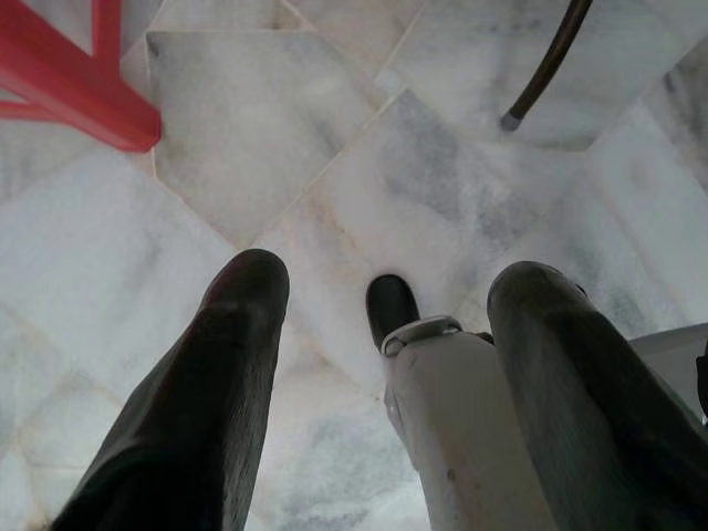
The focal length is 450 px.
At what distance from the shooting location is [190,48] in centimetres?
63.8

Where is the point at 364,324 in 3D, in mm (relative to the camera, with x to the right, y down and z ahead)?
(10, 89, 646)

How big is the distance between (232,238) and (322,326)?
182 mm

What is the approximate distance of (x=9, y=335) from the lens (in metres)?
0.648

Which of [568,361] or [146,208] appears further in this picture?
[146,208]

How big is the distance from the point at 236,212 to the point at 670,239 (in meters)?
0.636

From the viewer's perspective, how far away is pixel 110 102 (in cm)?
53.0

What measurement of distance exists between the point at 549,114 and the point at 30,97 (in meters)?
0.642

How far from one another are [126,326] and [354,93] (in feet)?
1.552

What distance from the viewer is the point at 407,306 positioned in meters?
0.616

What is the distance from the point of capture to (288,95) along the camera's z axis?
63.9cm

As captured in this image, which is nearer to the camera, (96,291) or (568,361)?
(568,361)

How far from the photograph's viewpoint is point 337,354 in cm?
64.6

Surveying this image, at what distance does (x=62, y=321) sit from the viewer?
64.6 cm

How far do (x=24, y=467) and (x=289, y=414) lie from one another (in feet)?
1.316

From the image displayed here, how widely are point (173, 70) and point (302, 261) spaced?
333mm

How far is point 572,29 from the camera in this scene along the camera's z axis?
0.490 m

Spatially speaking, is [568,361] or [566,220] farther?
[566,220]

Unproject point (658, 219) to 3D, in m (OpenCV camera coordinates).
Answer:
(0.441, -0.064, 0.647)

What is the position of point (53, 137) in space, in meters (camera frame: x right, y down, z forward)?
(-0.439, -0.182, 0.638)

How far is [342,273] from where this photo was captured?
64.4 centimetres
